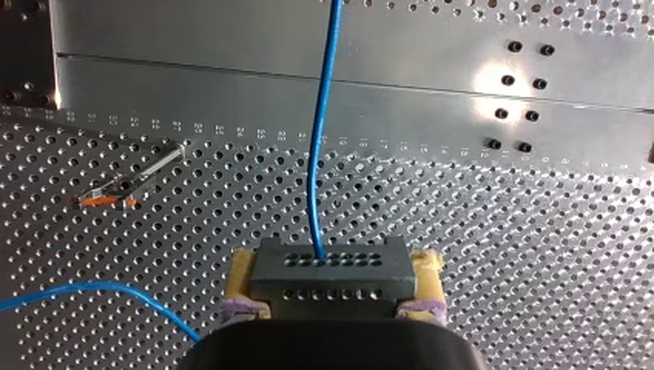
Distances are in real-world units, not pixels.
A straight line from point <133, 219> to point <47, 181> would be 89 mm long.
The estimated distance from point <477, 153> to point <113, 59> is 356 mm.
The camera is separated from point <477, 153> by 456 mm.
The distance separating point <454, 139> and point <611, 178> is roughly 166 mm.
In camera coordinates, point <212, 233> has a depth of 479 mm.
The camera sees point <47, 181> at a depth of 460 mm.
Point <133, 219> has a depth from the camera of 474 mm.
